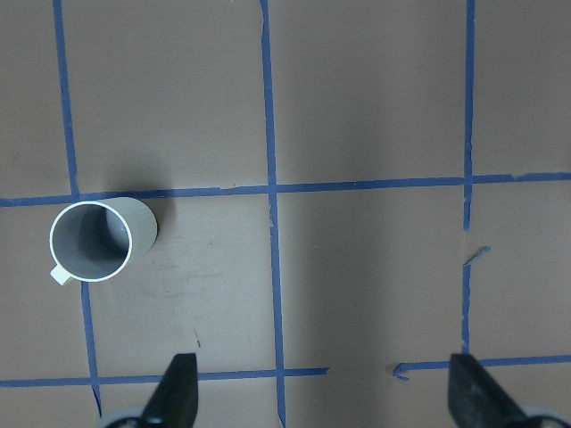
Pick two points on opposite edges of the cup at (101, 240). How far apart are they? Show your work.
True span ≈ 11.2 cm
Edge pixels: (50, 246), (156, 234)
Span in the image = √((156 - 50)² + (246 - 234)²) = 107 px
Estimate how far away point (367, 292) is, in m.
0.524
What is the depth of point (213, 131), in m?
0.498
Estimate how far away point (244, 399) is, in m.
0.541
